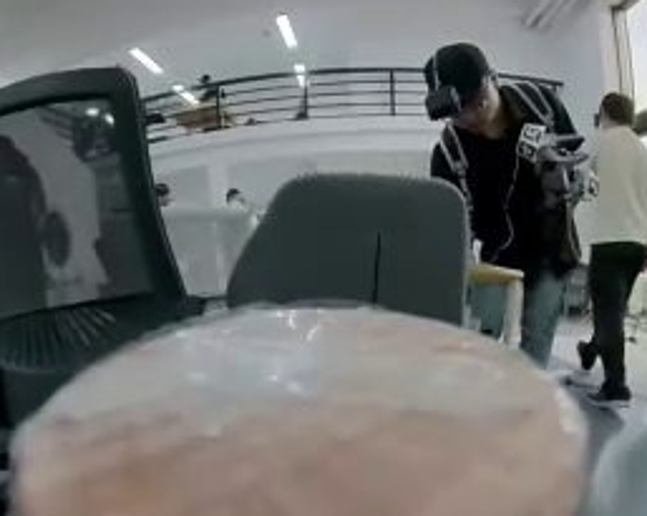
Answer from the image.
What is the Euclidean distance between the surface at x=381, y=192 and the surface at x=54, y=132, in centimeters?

Somewhere around 46.1 cm.

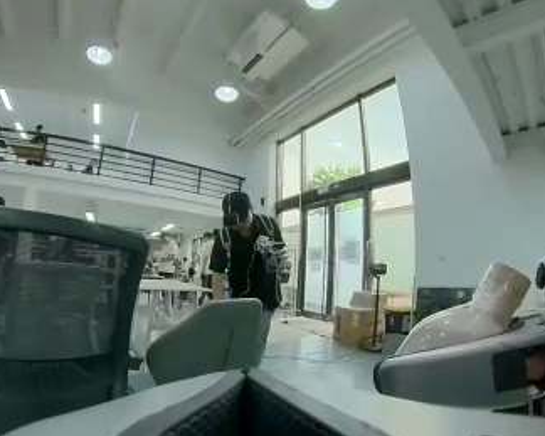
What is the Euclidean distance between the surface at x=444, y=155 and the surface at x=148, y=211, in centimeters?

Somewhere around 509.3 cm.

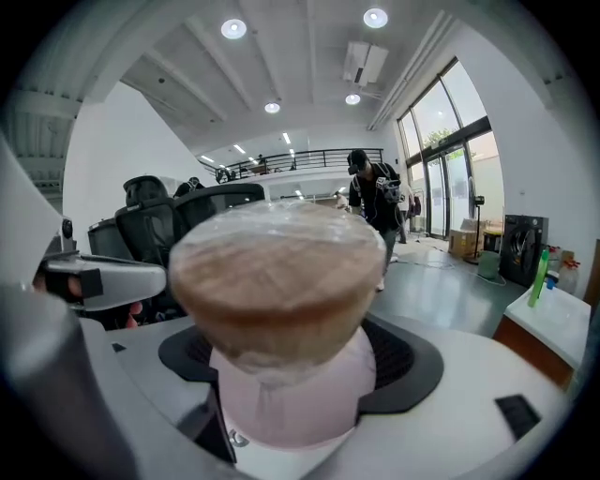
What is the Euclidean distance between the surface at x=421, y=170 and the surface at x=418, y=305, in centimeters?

Somewhere around 406.9 cm.

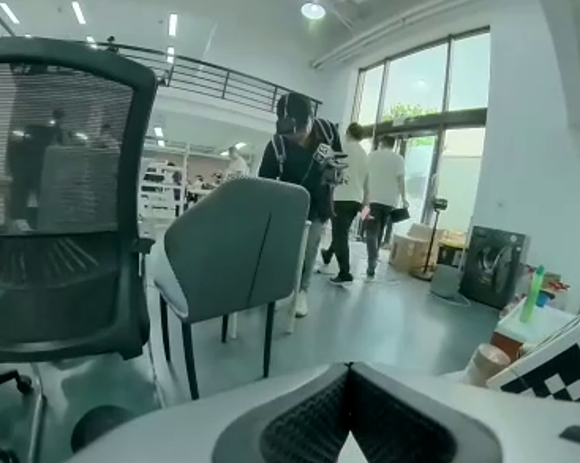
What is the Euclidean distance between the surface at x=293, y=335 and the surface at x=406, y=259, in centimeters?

Somewhere around 220.4 cm.

